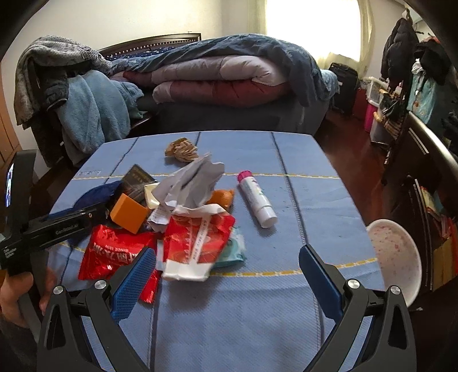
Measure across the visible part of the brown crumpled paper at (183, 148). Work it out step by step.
Physical size ≈ 4.2 cm
Edge pixels: (179, 161), (187, 138)
Apparent size = √((187 − 179)² + (161 − 138)²) = 24 px
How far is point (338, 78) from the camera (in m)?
1.624
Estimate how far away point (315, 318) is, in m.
0.128
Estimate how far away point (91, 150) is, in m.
0.443
